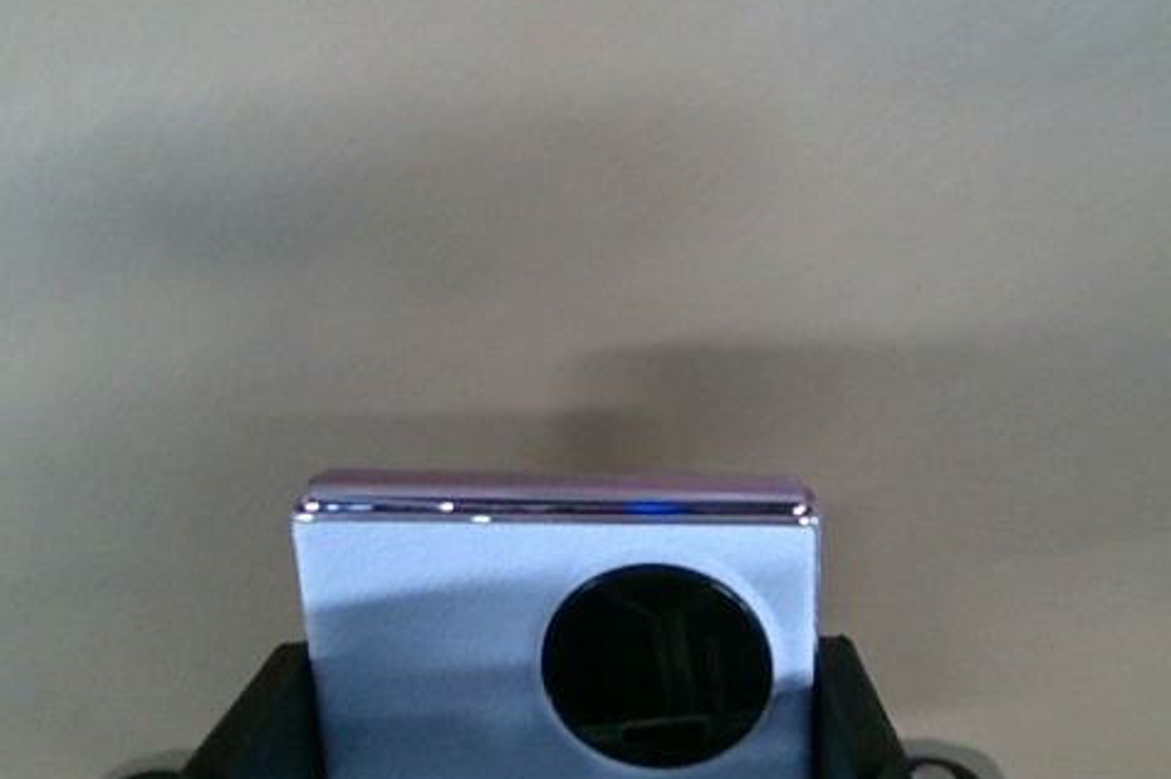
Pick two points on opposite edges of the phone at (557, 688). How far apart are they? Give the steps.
Real size ≈ 7.0 cm
Edges: (317, 688), (809, 688)
Apparent size = 809 − 317 = 492 px
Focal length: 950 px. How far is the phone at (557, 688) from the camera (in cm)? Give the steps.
Depth = focal length × real size ÷ apparent size = 950 × 7.0 ÷ 492 = 13.5 cm
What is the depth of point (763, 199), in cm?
18.5
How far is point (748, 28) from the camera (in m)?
0.177
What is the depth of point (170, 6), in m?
0.181
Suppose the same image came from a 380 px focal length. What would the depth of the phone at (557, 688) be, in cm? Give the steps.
Depth = focal length × real size ÷ apparent size = 380 × 7.0 ÷ 492 = 5.4 cm
